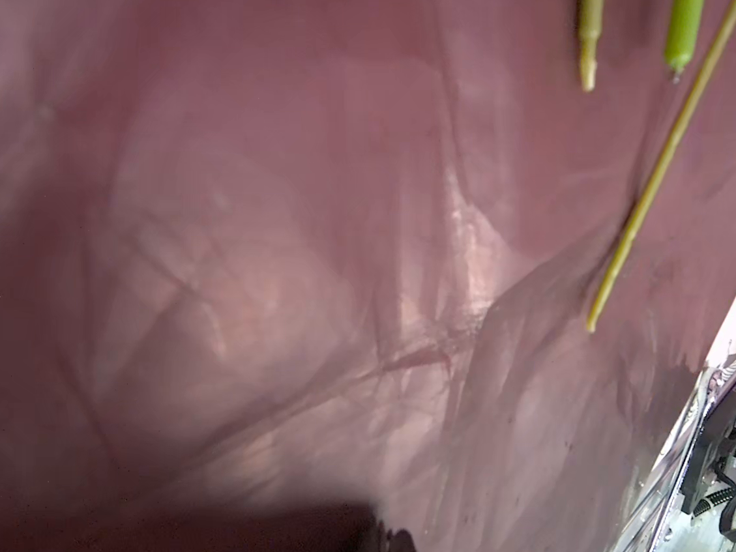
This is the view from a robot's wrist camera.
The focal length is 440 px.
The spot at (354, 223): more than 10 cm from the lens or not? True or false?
False

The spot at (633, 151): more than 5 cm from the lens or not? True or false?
True

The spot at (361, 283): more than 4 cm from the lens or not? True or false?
True

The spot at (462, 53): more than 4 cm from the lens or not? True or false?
True

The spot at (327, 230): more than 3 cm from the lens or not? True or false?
True

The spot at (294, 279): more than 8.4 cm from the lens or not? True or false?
False

